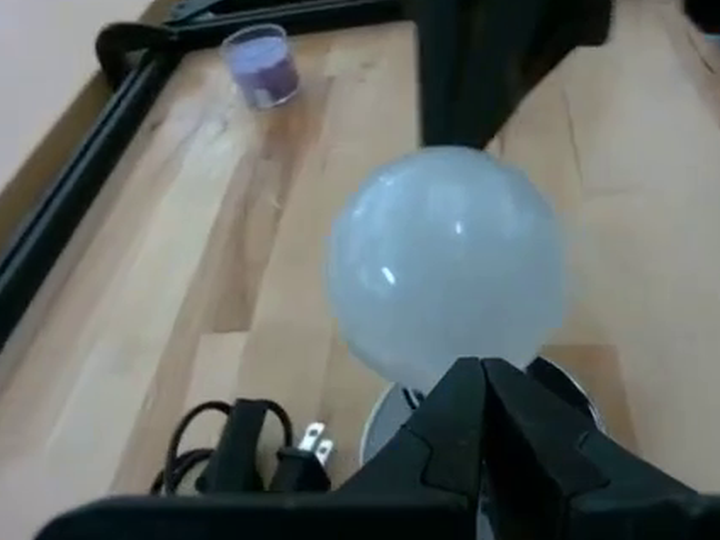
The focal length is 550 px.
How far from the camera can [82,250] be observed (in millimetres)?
376

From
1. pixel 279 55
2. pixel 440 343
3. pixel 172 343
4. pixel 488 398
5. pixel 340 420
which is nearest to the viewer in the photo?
pixel 488 398

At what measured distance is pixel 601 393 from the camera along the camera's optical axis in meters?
0.225

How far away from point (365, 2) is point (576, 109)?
0.230 m

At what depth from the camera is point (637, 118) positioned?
336mm

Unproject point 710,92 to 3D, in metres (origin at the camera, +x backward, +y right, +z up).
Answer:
(-0.336, 0.230, 0.117)

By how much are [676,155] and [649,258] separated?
8.6 centimetres

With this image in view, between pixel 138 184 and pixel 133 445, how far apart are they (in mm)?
209

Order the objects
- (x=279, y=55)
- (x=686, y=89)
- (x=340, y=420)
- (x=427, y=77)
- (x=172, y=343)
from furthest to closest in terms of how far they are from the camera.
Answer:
(x=279, y=55) → (x=686, y=89) → (x=172, y=343) → (x=340, y=420) → (x=427, y=77)

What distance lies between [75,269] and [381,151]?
0.206 metres

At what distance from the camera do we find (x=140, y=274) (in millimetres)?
348

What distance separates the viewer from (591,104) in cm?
35.6

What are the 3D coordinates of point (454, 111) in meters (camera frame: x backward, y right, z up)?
(-0.160, 0.028, 0.046)

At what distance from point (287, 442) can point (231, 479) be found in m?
0.037

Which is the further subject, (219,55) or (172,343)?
(219,55)

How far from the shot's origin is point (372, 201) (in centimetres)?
12.5

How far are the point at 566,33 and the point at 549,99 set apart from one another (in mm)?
210

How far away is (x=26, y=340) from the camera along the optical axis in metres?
0.333

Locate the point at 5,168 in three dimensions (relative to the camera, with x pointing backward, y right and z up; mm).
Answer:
(-457, -268, 77)

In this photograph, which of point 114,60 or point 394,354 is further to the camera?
point 114,60

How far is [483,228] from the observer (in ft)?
0.379

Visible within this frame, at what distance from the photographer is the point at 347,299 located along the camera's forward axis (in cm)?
12.4

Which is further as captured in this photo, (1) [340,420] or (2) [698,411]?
(1) [340,420]
